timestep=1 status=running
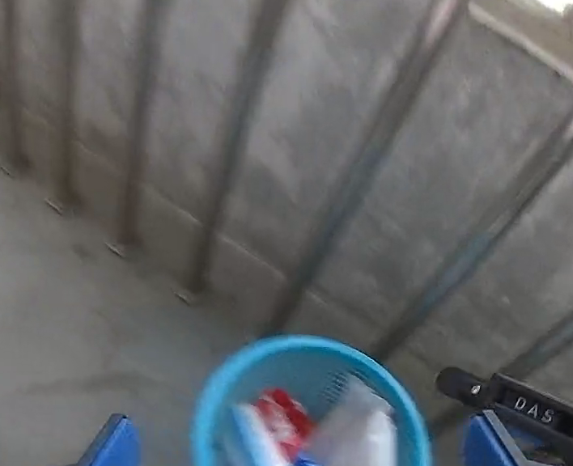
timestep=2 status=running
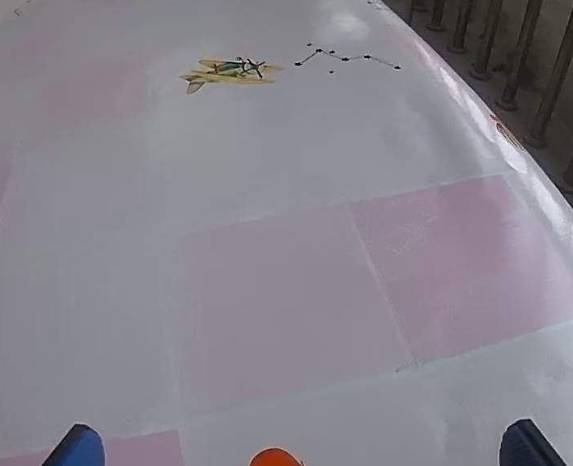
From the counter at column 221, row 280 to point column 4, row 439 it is 12.5 cm.
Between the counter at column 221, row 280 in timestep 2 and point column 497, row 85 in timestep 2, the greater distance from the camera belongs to point column 497, row 85 in timestep 2.
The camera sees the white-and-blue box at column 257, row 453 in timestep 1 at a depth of 50.7 cm.
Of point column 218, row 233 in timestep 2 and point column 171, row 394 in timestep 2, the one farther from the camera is point column 218, row 233 in timestep 2.
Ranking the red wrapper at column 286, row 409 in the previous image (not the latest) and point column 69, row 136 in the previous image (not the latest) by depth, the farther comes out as point column 69, row 136 in the previous image (not the latest).
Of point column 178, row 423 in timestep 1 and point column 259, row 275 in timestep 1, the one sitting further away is point column 259, row 275 in timestep 1.
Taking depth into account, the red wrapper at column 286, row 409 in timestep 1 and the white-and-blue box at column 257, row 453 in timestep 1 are 7.3 cm apart.
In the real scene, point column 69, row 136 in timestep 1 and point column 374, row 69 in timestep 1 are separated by 52.9 cm, point to point.
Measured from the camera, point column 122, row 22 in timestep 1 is 66.2 cm away.
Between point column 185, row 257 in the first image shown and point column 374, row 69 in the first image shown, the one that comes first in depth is point column 374, row 69 in the first image shown.
